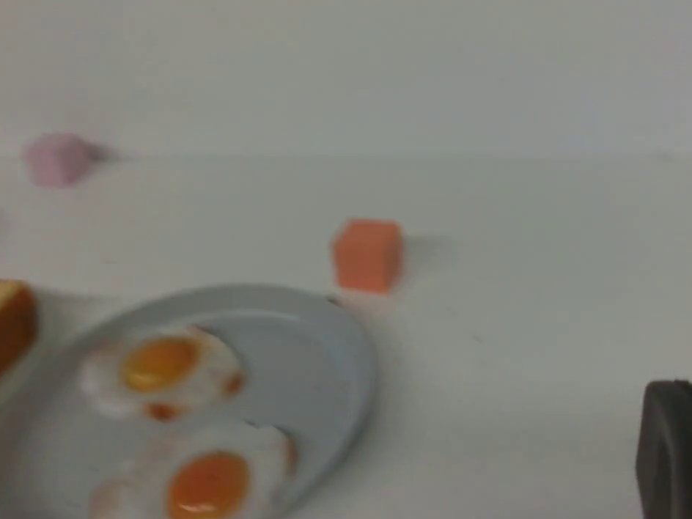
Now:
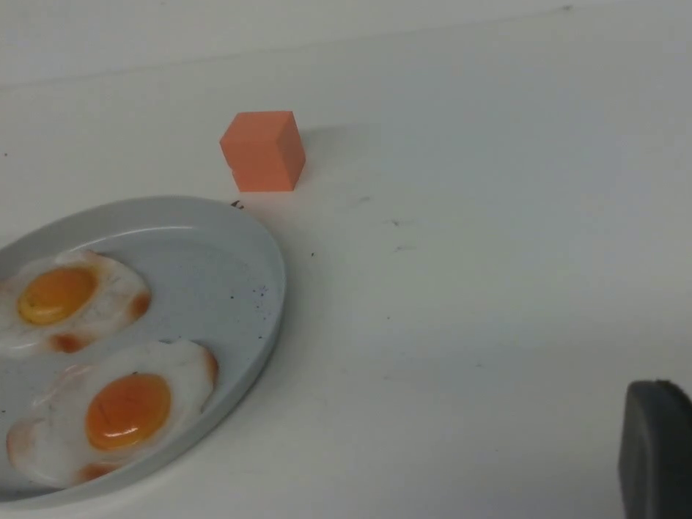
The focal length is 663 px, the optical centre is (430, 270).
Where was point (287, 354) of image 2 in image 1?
[363, 455]
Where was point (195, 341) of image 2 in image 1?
[278, 427]
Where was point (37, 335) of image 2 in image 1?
[136, 399]
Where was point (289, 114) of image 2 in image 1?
[395, 226]
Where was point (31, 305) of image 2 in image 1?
[134, 370]
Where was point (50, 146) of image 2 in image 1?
[173, 221]
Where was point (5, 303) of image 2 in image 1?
[112, 364]
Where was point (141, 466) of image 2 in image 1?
out of view
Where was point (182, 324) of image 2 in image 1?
[268, 408]
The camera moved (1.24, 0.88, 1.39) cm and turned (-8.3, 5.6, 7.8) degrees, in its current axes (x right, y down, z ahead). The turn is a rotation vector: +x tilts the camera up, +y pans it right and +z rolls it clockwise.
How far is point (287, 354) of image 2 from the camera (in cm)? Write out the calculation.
In image 1: (363, 455)
Lens distortion: small
With the camera's turn undone = (363, 455) rotated by (8.3, -5.6, -7.8) degrees = (319, 368)
Shift in x = 319 - 287 = 32 px
Pixels from centre = 319 - 430 = -111 px
Depth = (focal length * move right - pixels from centre * move ahead) / shift = (663 * 1.24 - (-111) * 1.39) / 32 = (822.12 - (-154.29)) / 32 = 976.41 / 32 = 30.5 cm
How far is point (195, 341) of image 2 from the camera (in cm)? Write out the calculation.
In image 1: (278, 427)
Lens distortion: small
With the camera's turn undone = (278, 427) rotated by (8.3, -5.6, -7.8) degrees = (230, 355)
Shift in x = 230 - 195 = 35 px
Pixels from centre = 230 - 430 = -200 px
Depth = (focal length * move right - pixels from centre * move ahead) / shift = (663 * 1.24 - (-200) * 1.39) / 35 = (822.12 - (-278)) / 35 = 1100.12 / 35 = 31.4 cm
